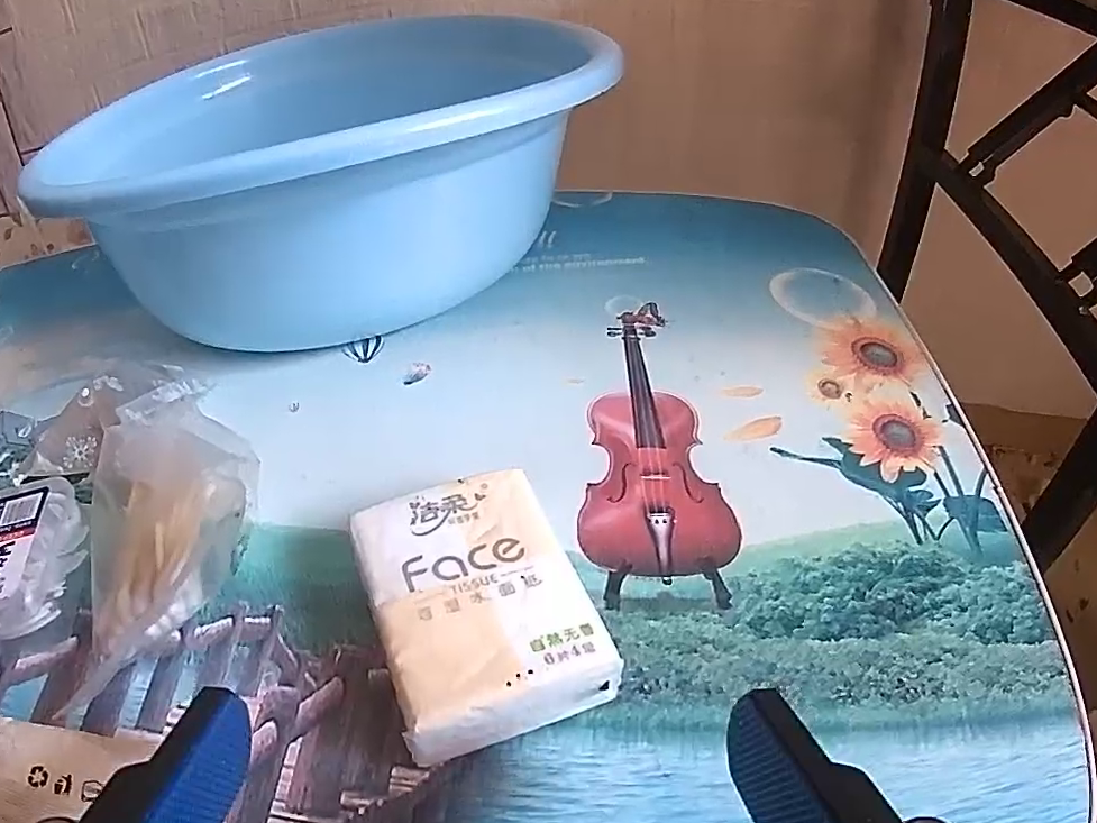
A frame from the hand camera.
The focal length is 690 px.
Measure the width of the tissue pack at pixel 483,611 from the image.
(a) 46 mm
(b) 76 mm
a

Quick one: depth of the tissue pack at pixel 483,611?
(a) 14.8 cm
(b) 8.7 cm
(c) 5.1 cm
a

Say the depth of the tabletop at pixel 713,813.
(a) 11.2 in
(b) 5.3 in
b

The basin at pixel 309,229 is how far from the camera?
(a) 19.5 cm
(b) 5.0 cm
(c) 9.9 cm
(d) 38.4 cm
a

